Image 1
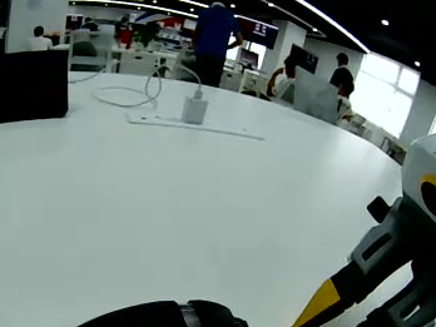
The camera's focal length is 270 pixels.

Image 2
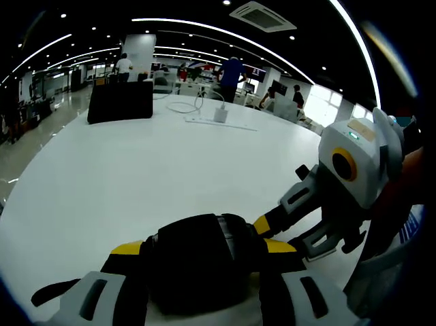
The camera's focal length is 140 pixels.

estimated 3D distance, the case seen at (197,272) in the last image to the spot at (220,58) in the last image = 722.5 centimetres
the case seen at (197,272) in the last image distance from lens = 6.1 centimetres
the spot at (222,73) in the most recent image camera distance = 281.4 centimetres
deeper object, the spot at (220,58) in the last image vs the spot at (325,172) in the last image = the spot at (220,58) in the last image
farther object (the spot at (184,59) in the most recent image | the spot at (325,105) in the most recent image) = the spot at (184,59) in the most recent image
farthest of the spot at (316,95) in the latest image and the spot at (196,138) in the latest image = the spot at (316,95) in the latest image
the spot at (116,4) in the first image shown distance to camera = 562.6 centimetres
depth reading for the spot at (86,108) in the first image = 48.5 centimetres
